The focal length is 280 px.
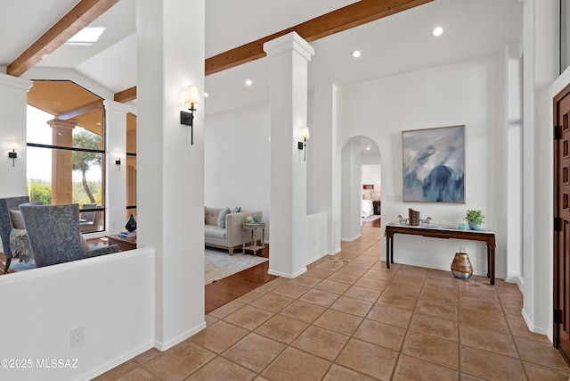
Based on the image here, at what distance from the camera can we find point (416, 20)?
3.90 meters

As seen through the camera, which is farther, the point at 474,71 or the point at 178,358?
the point at 474,71

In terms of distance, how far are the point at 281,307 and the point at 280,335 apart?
22.8 inches

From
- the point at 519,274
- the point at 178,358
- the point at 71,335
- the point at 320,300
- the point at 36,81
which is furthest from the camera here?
the point at 36,81

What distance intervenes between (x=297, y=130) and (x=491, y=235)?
3.01 m

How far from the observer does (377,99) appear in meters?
5.05

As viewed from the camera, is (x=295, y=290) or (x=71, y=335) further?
(x=295, y=290)

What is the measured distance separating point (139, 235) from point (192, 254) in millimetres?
480

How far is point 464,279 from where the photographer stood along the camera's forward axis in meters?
3.95

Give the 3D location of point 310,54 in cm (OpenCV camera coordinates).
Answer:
(40, -211, 430)

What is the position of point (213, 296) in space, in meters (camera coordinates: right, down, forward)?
(-0.87, 1.29, 3.35)

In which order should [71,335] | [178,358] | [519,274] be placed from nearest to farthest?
[71,335], [178,358], [519,274]

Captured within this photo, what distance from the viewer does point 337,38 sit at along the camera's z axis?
451cm

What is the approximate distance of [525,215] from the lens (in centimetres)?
279

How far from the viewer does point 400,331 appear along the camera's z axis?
8.34 feet

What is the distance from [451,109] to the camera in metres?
4.36

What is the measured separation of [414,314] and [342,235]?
3757 mm

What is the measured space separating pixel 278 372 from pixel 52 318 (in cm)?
151

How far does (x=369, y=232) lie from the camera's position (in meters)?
7.80

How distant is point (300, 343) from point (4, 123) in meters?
6.88

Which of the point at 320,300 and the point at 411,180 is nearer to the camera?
the point at 320,300

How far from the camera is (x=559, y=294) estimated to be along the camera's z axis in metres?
2.28

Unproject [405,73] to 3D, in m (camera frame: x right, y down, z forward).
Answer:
(2.08, -2.01, 4.76)
